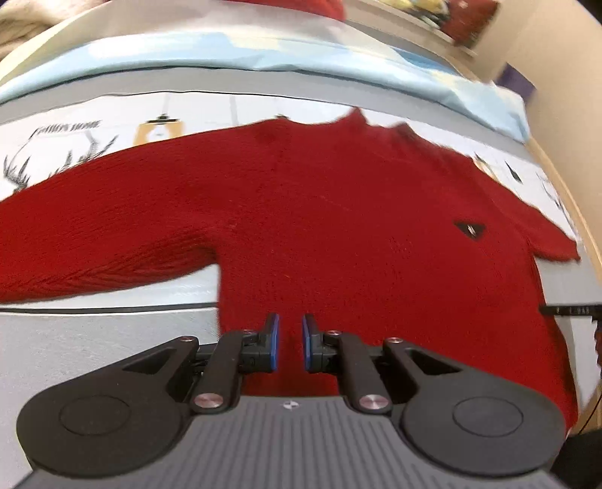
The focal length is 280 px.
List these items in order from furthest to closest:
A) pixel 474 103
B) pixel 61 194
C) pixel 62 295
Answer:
pixel 474 103, pixel 61 194, pixel 62 295

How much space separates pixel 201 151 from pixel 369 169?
0.668 ft

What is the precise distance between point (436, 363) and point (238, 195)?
9.00 inches

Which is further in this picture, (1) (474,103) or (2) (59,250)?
(1) (474,103)

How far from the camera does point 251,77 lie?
412 mm

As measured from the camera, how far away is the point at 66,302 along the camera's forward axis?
0.178 meters

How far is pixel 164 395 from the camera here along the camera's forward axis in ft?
0.191

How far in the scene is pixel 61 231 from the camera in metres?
0.197

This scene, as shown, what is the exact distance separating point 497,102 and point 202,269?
1.049m

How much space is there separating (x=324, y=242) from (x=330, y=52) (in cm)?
51.1

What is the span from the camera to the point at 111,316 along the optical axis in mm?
187

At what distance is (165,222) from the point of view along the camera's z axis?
0.230 metres

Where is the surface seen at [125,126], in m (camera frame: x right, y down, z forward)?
(-0.216, -0.161, 0.287)

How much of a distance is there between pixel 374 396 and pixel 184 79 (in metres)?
0.482

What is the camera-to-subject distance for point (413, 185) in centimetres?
34.3

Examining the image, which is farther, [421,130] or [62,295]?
[421,130]

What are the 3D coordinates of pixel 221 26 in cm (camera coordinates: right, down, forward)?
(-15.7, -49.4, 45.0)

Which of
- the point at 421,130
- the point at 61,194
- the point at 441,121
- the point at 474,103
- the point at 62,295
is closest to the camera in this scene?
the point at 62,295

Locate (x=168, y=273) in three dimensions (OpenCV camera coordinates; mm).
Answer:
(-104, 18, 217)

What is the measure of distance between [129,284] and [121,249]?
1.25 inches

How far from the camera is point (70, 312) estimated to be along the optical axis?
0.575ft

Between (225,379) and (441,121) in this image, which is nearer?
(225,379)

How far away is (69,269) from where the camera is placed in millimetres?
184
